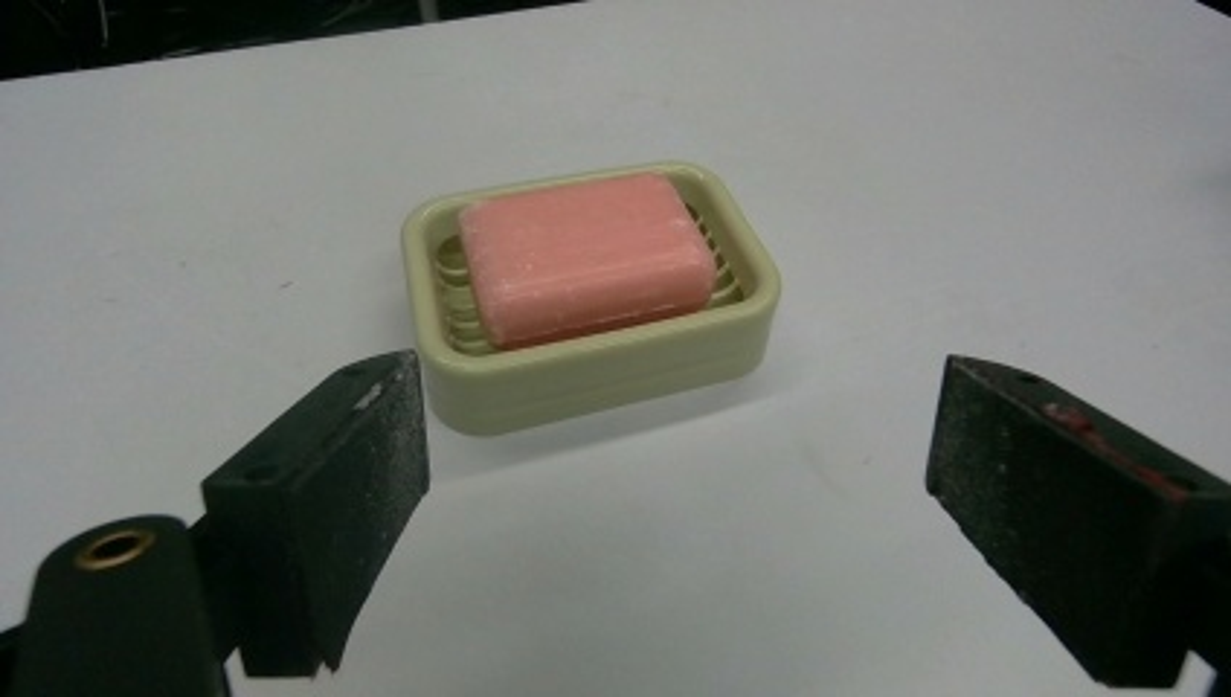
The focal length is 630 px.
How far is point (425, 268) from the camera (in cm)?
20.9
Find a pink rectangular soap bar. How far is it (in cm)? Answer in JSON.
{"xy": [587, 257], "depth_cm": 19.6}
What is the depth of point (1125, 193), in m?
0.309
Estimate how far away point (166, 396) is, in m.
0.210
